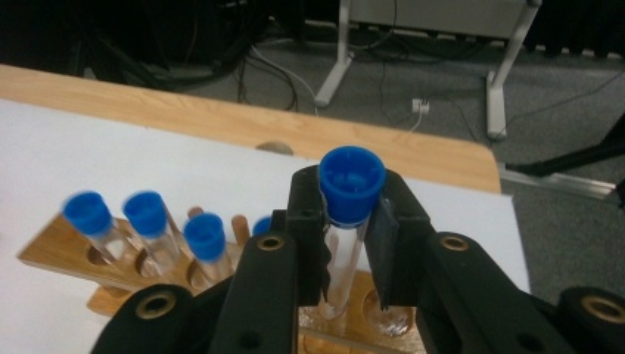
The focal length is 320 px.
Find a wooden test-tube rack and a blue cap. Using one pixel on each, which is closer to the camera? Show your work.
Wooden test-tube rack: at (59, 251), depth ≈ 17.2 cm
Blue cap: at (205, 236), depth ≈ 13.1 cm
Comparison: 13.1 < 17.2
Closer to the camera: blue cap
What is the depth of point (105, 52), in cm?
138.3
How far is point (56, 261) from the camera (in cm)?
16.8
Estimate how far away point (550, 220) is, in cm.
106.8
